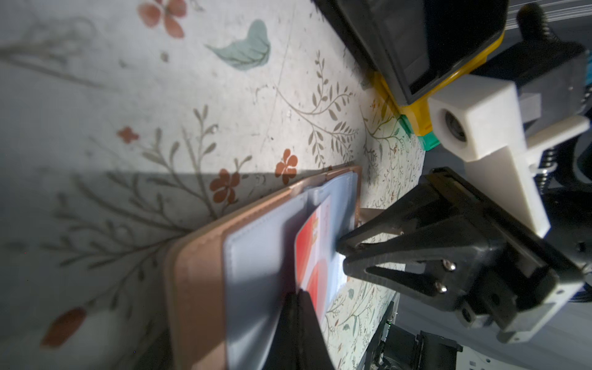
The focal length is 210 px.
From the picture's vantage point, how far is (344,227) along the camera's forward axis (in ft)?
0.522

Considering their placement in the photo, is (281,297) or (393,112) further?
(393,112)

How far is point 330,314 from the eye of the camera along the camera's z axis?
7.27 inches

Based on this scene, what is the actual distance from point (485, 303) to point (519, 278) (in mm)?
23

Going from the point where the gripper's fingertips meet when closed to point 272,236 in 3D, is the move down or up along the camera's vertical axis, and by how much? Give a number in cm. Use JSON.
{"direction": "up", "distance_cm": 3.0}

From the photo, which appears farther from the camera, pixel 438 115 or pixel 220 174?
pixel 438 115

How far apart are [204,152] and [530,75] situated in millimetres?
120

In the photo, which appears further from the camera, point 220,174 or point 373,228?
point 373,228

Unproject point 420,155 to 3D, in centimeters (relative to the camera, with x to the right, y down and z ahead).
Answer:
(30.9, -6.8, 51.6)

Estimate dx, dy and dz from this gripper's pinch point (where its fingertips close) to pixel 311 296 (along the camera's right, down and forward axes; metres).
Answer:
(0.009, 0.008, 0.020)

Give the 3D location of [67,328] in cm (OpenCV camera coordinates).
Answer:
(-5.2, 3.1, 4.7)

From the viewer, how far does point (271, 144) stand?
9.1 centimetres

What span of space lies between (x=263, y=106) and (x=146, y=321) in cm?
7.8

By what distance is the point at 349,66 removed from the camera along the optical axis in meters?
0.139

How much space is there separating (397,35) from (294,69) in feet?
0.170

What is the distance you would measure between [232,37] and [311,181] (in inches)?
2.87

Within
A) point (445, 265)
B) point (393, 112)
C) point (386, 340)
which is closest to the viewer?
point (445, 265)

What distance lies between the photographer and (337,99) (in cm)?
13.3

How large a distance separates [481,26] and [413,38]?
69 millimetres

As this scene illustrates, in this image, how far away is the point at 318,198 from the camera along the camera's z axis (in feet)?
0.385

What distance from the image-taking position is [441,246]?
11.1 centimetres

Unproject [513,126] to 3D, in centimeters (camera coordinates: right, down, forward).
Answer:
(8.9, -2.2, 8.4)

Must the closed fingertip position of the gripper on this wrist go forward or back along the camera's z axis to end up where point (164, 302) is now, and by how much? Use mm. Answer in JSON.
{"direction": "back", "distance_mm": 31}

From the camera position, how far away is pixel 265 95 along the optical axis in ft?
0.276

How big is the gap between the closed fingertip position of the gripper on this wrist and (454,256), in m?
0.088

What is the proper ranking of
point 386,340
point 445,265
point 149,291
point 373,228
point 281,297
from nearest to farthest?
1. point 149,291
2. point 281,297
3. point 445,265
4. point 373,228
5. point 386,340

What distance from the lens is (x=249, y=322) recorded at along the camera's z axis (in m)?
0.080
